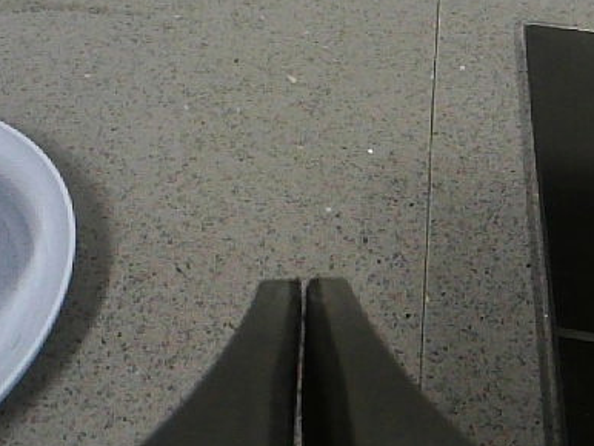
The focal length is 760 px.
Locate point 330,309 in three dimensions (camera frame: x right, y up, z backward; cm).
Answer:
(0.5, -1.2, -10.5)

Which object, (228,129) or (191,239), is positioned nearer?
(191,239)

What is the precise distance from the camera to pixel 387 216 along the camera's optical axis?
1.361 feet

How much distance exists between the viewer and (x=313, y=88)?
484mm

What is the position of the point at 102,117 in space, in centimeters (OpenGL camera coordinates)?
(-11.8, 6.4, -45.7)

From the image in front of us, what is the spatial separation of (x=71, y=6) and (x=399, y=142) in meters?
0.258

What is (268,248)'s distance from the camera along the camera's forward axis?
398 mm

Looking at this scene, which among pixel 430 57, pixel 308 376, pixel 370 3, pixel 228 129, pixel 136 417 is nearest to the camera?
pixel 308 376

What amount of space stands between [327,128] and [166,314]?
15.7 cm

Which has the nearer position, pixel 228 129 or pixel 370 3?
pixel 228 129

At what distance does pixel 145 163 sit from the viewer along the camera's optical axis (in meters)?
0.434

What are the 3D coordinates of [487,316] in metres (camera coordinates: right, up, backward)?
(0.093, -0.045, -0.377)

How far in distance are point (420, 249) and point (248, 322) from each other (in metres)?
0.308

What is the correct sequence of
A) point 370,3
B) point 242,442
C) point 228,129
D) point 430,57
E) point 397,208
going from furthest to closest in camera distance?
point 370,3 → point 430,57 → point 228,129 → point 397,208 → point 242,442

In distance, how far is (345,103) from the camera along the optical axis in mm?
475

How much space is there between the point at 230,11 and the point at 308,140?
5.65 inches

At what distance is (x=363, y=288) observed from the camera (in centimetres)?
38.4

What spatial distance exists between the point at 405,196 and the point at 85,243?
174 millimetres

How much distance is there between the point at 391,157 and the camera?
1.460 ft

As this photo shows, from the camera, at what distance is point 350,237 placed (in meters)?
0.405

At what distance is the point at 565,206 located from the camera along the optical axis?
42.0cm

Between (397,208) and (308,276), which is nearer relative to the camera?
(308,276)
